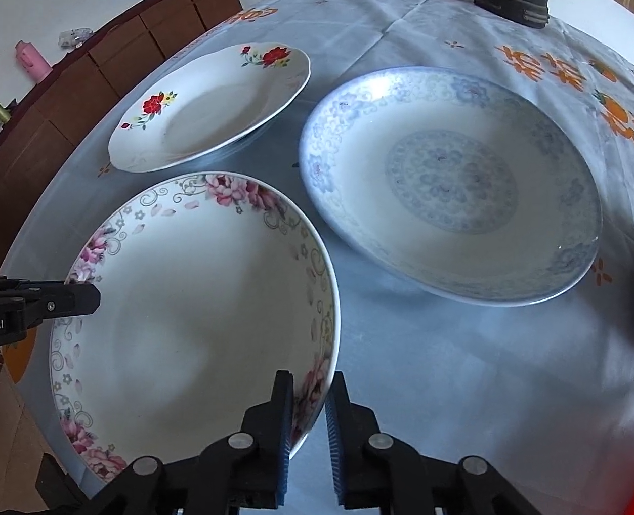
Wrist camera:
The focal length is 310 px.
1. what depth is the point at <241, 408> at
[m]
That's 0.130m.
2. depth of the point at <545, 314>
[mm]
Around 129mm.
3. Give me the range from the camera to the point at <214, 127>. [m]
Its depth is about 0.226m.
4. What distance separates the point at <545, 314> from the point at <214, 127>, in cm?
The distance is about 25.9cm.
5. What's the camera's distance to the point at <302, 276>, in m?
Its depth is about 0.145m.
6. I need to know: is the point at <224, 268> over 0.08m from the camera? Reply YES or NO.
YES
